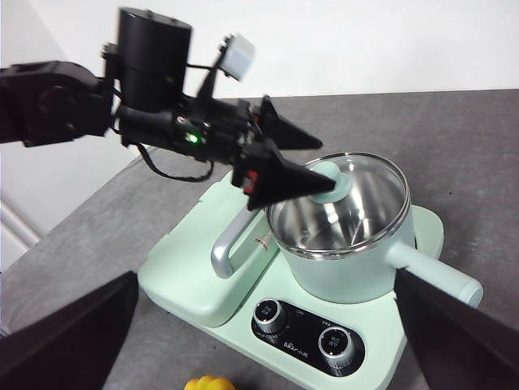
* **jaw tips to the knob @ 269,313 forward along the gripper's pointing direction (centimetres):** 23
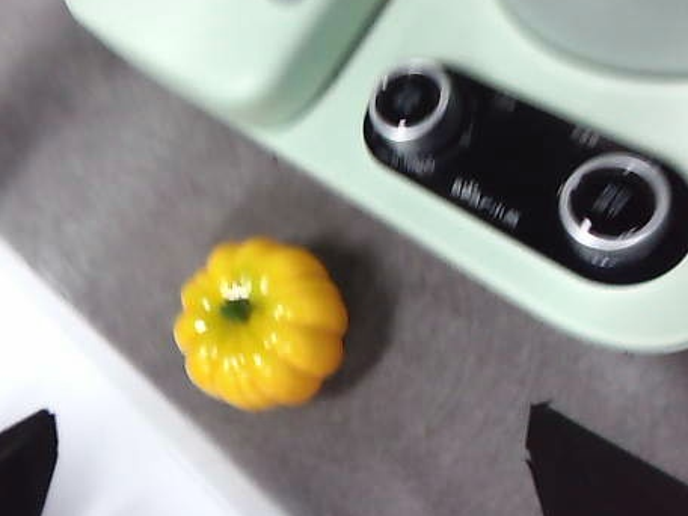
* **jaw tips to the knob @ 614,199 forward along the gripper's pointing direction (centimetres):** 11
